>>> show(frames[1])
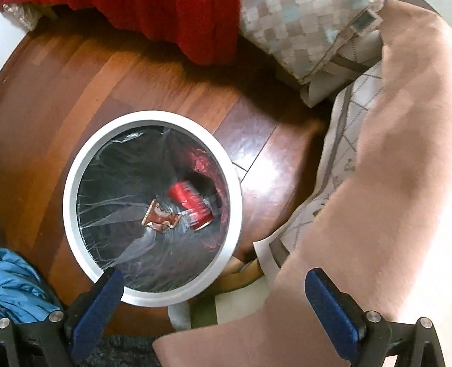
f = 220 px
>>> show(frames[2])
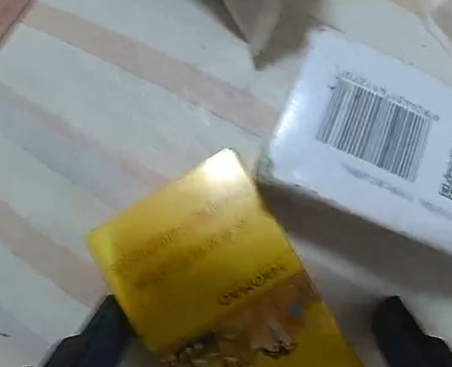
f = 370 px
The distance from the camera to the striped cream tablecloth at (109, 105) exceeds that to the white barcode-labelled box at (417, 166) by 4.4 cm.
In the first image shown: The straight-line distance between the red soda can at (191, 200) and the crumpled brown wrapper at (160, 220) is 8.7 cm.
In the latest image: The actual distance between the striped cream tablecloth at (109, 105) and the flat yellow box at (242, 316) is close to 8.8 cm.
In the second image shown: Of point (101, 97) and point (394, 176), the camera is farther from point (101, 97).
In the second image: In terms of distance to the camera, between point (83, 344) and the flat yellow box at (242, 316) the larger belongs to the flat yellow box at (242, 316).
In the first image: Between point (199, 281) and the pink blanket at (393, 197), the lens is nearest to the pink blanket at (393, 197).
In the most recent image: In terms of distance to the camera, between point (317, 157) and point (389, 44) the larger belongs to point (389, 44).
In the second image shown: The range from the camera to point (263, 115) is 12.9 cm.
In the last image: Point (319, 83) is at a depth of 9.4 cm.
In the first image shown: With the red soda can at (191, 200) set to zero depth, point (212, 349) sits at -28.5 cm.
